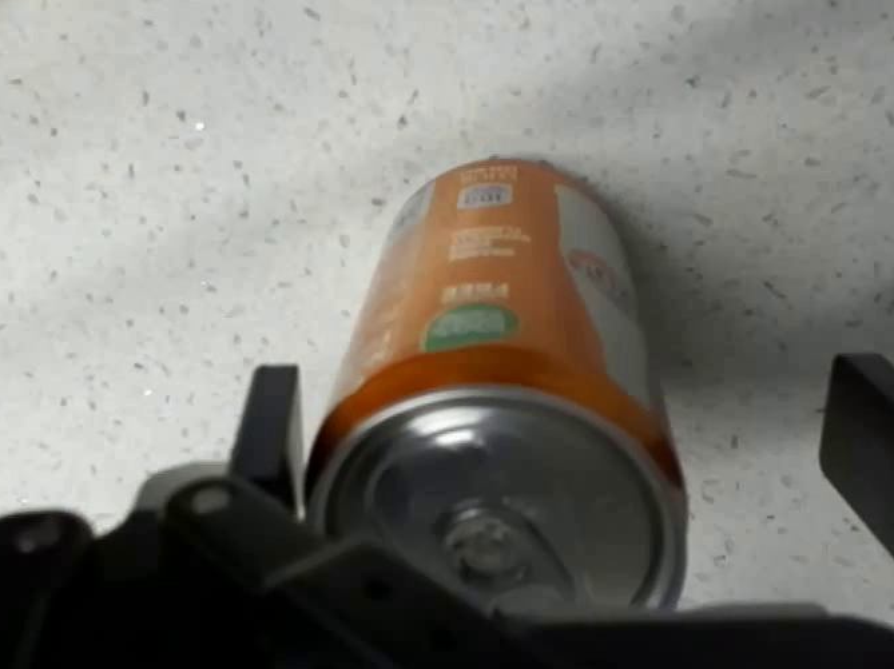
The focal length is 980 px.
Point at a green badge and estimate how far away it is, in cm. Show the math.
Location: (475, 323)
Edge pixels: (425, 332), (514, 316)
Apparent size = √((514 − 425)² + (332 − 316)²) = 90 px
Actual size ≈ 1.4 cm
Depth = focal length × actual size / apparent size = 980 × 1.4 / 90 = 15.2 cm
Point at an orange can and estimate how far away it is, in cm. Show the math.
Location: (493, 450)
Edge pixels: (337, 384), (652, 384)
Apparent size = 652 − 337 = 315 px
Actual size ≈ 4.7 cm
Depth = focal length × actual size / apparent size = 980 × 4.7 / 315 = 14.6 cm
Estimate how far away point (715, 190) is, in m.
0.217
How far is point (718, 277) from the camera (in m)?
0.225
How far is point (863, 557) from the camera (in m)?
0.249
